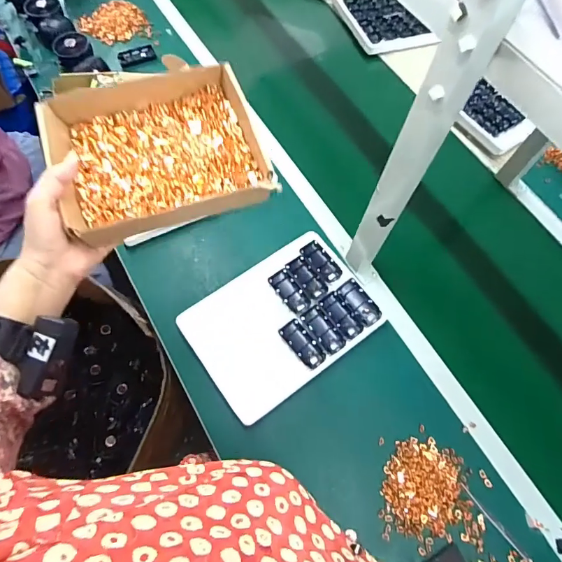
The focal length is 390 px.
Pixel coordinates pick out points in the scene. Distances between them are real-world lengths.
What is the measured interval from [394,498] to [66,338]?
1.972 feet

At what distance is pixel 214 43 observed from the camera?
109.3 cm

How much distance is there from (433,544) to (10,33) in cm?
156.4

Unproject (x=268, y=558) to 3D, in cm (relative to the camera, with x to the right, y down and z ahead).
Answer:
(-0.8, 18.0, 25.7)

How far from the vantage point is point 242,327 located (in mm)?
738

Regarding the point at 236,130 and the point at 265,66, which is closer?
the point at 236,130

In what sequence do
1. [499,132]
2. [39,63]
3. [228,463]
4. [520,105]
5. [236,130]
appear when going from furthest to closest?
[39,63]
[499,132]
[236,130]
[520,105]
[228,463]

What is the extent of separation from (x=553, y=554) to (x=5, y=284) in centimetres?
90.0

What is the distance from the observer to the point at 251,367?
720 mm

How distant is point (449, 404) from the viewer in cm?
73.0

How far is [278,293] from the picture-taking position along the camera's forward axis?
75.6cm

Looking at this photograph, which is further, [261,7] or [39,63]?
[261,7]

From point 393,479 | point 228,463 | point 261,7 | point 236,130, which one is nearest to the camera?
point 228,463

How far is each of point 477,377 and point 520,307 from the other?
0.190m

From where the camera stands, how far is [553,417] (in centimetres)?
84.5

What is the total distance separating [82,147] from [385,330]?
0.582 metres

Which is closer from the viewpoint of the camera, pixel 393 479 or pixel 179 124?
pixel 179 124

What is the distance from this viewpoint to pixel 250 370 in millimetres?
718

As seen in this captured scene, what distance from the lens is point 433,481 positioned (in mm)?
683

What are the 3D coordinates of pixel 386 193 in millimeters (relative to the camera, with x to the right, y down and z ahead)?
(160, -132, 594)

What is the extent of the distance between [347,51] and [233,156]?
0.830m

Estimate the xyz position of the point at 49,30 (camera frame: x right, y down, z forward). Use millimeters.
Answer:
(-606, -656, 1014)

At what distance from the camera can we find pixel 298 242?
2.599ft
